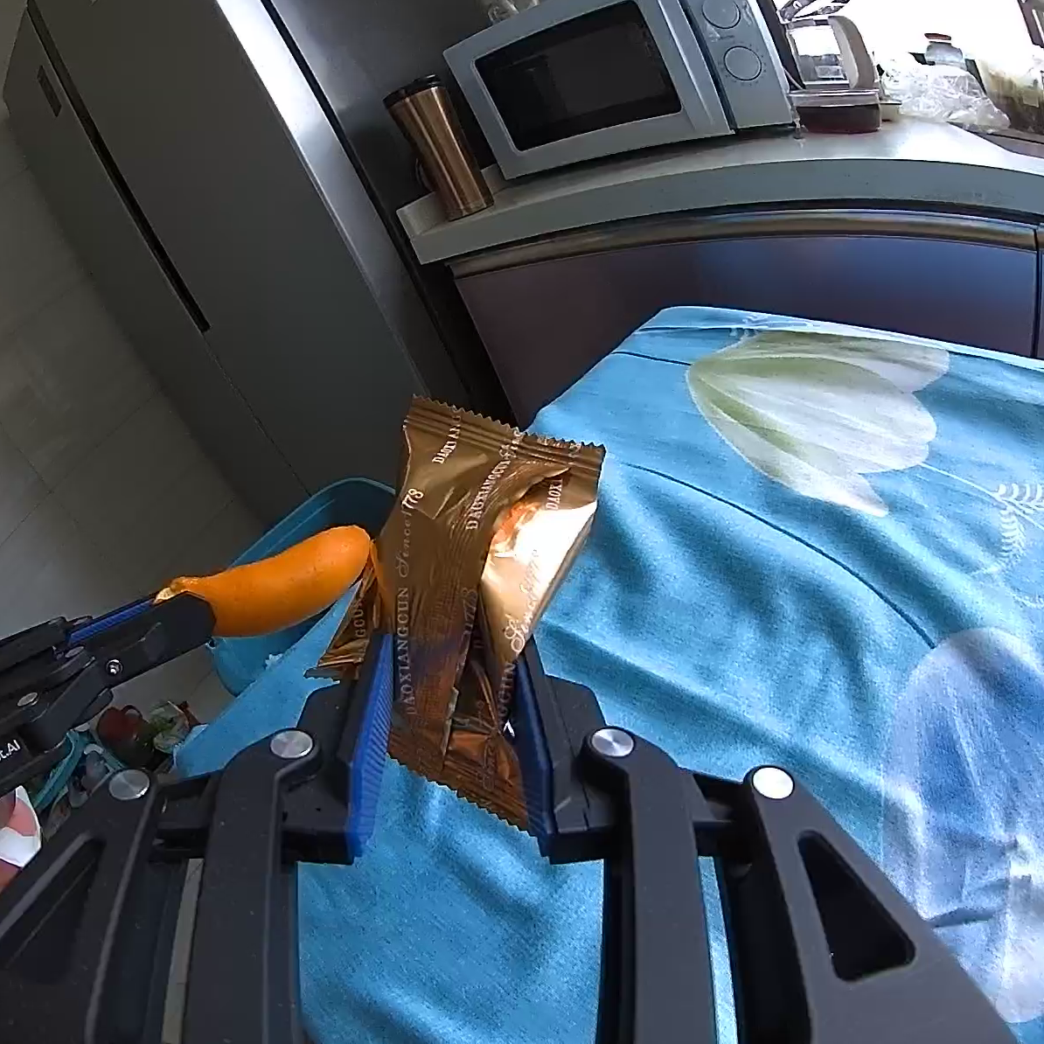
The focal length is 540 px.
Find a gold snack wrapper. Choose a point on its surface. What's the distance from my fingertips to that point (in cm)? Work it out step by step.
Where the fingertips would meet: at (450, 661), depth ≈ 12.9 cm
Gold snack wrapper: at (488, 520), depth ≈ 11.8 cm
Forward = object depth − fingertip depth = 11.8 − 12.9 = -1.1 cm
Right of the fingertips ≈ 0.8 cm
Down from the fingertips ≈ -3.5 cm
Total distance = √(forward² + right² + down²) = √((-1.1)² + 0.8² + (-3.5)²) = 3.8 cm
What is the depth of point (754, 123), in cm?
45.1
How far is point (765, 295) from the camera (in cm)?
44.6
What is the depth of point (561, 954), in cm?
11.3
